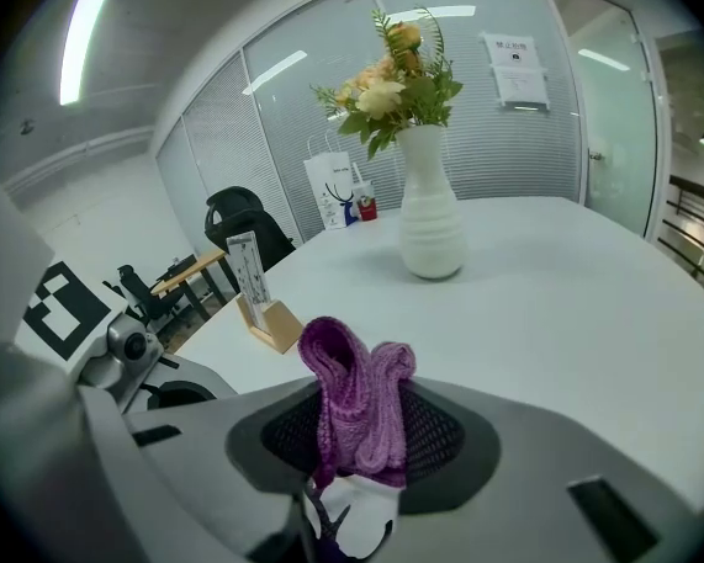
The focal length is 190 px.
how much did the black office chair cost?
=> can't tell from the photo
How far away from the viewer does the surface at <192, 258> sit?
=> 1.487 m
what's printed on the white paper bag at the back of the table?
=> a deer head with antlers
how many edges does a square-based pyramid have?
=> 8 edges
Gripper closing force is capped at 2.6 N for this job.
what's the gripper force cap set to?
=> 2.6 N
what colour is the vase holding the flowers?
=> white
